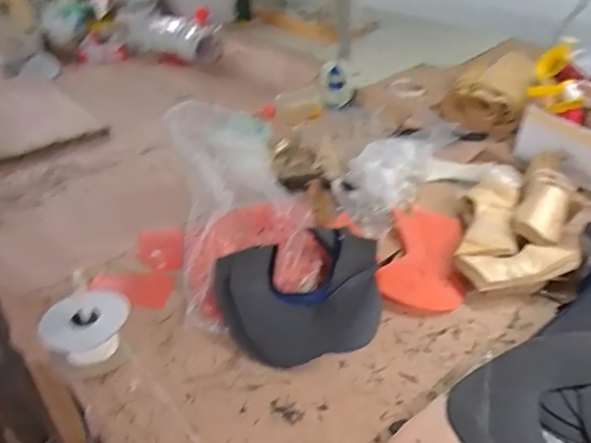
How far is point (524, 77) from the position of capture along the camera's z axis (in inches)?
39.25

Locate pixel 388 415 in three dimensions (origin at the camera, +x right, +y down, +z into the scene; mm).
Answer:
(95, 199, 544)

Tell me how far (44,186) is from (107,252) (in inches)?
8.71

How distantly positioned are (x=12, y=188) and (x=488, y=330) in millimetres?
766

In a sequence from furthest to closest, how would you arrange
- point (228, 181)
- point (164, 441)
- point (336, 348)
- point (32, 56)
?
point (32, 56)
point (228, 181)
point (336, 348)
point (164, 441)

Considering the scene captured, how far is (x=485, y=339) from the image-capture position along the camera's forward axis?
0.616 metres

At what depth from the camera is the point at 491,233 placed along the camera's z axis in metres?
0.716

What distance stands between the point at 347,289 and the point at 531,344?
211 millimetres

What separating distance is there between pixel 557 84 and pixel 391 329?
0.554 meters

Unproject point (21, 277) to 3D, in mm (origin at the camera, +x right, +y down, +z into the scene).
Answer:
(-357, 74, 727)

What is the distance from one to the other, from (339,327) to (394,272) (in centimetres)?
12.8

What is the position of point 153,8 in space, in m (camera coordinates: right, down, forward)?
(-0.377, -0.569, 1.459)

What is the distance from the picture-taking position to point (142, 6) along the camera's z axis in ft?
4.743

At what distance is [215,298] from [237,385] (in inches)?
4.63

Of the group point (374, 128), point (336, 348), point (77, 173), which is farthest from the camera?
point (374, 128)

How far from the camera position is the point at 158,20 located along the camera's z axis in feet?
4.723

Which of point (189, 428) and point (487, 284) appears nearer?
point (189, 428)

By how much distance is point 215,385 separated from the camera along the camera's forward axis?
583mm

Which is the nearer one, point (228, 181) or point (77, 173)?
point (228, 181)

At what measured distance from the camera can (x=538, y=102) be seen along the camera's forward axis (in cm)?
84.6

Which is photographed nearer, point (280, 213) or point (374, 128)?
point (280, 213)

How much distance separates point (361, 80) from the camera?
118.9 centimetres

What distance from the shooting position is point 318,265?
0.714 meters
